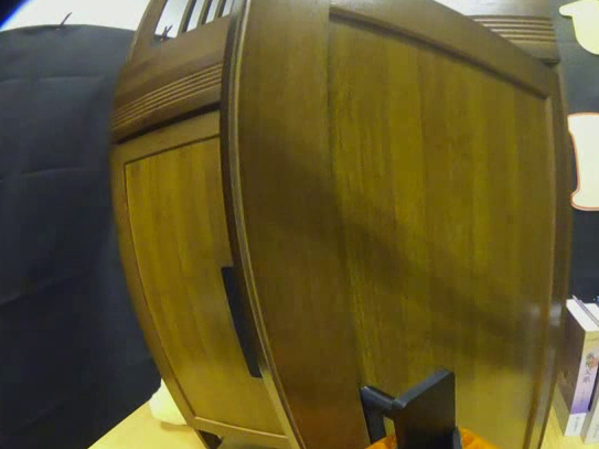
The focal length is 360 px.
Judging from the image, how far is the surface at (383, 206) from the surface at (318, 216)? 0.9 inches
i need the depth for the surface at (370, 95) 4.2 inches
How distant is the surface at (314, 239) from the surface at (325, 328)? 1.2 inches
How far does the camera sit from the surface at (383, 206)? 4.4 inches
